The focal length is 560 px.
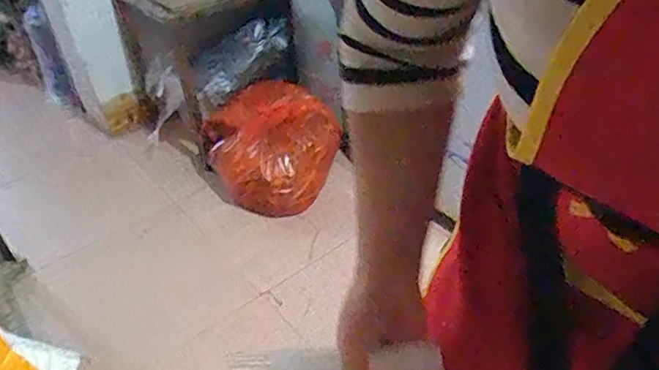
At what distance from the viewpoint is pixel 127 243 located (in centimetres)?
162.3

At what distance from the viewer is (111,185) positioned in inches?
75.29

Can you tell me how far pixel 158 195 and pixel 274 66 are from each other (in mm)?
612

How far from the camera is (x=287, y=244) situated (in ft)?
5.198

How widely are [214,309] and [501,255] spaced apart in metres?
1.071

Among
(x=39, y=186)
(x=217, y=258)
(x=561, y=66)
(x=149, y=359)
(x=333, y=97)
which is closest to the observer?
(x=561, y=66)

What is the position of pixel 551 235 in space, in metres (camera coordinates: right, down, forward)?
(0.188, 0.043, 0.471)

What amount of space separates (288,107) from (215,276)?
0.558 meters

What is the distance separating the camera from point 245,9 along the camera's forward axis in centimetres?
179.8

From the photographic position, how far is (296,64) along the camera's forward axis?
1834 mm

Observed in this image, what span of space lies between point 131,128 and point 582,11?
2.119m

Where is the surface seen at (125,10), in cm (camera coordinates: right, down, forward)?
(-70.8, -60.6, 193.1)

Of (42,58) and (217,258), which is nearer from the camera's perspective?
(217,258)

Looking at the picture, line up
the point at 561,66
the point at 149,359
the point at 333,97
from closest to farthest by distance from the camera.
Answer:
the point at 561,66, the point at 149,359, the point at 333,97

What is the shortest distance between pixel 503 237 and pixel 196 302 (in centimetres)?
111.1

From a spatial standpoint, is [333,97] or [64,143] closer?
[333,97]

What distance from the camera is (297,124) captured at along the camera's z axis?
169.7 centimetres

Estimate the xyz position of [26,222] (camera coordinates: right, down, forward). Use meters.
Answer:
(-0.992, 0.124, 1.823)

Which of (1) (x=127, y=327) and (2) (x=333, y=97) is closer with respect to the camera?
(1) (x=127, y=327)

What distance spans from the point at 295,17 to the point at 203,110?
1.403ft

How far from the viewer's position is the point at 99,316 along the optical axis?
133.9 cm

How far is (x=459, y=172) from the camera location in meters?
0.487

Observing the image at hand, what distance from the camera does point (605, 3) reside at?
7.42 inches
